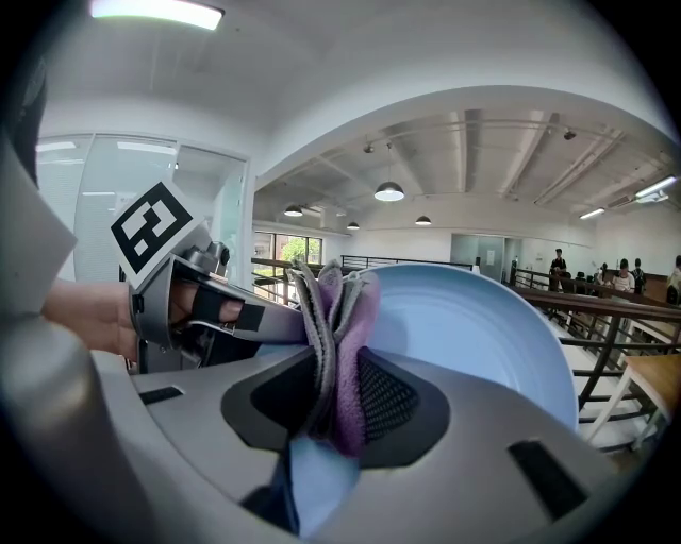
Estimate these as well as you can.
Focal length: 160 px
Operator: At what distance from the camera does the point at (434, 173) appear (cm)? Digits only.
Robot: 409.1
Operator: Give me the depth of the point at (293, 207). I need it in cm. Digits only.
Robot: 430.0
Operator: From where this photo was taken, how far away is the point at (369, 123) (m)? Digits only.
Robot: 1.015
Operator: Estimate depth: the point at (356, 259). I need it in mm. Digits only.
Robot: 7405
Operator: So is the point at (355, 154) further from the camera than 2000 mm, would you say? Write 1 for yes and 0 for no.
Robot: 1
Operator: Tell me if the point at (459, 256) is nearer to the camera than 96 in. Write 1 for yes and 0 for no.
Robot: 0
